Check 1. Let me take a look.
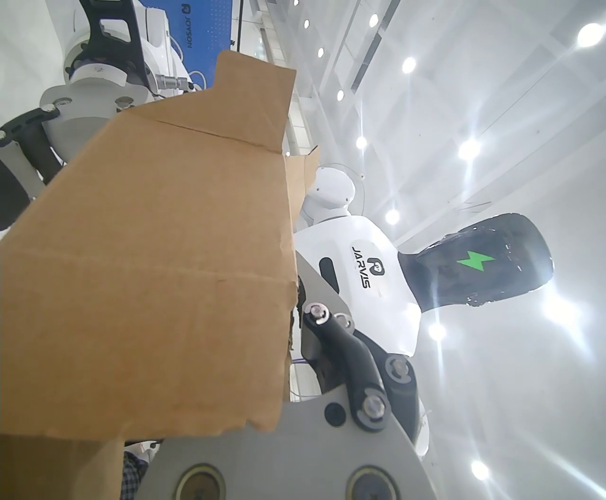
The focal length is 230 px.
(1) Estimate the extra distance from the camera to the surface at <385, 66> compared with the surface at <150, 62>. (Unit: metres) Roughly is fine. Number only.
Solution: 3.9
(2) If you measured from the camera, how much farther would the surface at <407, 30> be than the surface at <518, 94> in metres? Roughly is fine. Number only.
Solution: 0.8
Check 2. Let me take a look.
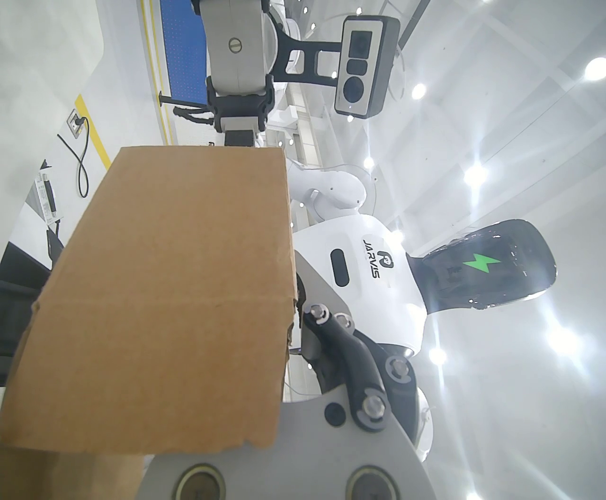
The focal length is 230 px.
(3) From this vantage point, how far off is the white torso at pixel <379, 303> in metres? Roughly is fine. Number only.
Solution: 0.4
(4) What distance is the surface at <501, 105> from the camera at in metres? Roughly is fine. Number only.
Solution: 3.1
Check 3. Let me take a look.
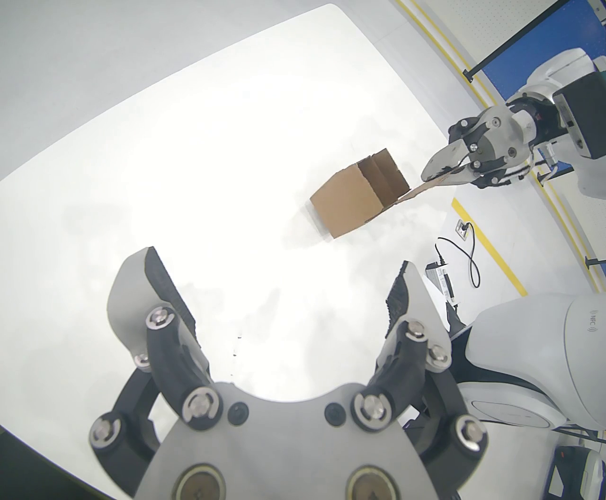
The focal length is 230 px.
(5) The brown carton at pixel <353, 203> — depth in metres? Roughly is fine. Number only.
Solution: 0.3
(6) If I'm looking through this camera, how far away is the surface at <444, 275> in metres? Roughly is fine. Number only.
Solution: 1.3
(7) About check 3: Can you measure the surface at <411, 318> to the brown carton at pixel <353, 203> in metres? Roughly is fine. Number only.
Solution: 0.3
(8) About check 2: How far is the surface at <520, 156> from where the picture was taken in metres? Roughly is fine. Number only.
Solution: 3.1
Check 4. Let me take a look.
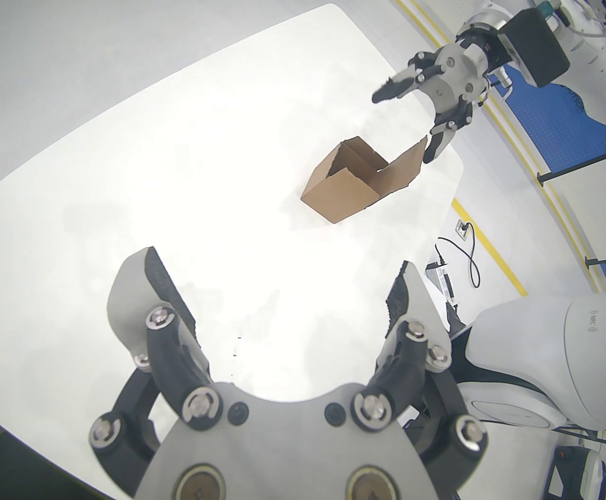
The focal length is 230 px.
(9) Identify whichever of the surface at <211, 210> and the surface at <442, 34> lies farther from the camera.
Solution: surface at <442, 34>
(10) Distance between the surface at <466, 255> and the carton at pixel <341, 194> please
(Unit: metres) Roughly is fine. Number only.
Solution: 1.7
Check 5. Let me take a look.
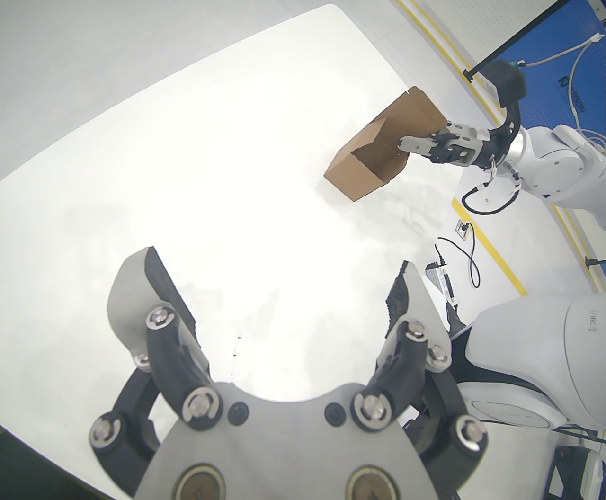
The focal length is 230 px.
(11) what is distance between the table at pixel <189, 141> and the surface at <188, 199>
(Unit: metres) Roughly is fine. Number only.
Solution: 0.1
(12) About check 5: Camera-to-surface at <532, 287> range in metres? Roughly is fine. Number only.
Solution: 1.8
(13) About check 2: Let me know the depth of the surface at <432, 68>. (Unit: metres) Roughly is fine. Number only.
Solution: 3.7
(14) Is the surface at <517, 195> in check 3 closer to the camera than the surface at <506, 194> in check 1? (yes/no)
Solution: yes
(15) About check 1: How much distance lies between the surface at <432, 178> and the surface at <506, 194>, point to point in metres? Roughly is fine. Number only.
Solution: 1.1
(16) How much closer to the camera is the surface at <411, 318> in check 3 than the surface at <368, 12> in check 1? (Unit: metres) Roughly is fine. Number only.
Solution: 4.0
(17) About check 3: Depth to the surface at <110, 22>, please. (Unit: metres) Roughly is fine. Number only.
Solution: 0.9
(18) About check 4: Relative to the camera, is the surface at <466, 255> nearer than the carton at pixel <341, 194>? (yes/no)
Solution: no
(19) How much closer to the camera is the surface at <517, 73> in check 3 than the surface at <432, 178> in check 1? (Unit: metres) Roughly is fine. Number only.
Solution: 2.1
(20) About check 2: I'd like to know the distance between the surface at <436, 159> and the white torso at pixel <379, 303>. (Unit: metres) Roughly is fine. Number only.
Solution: 4.7
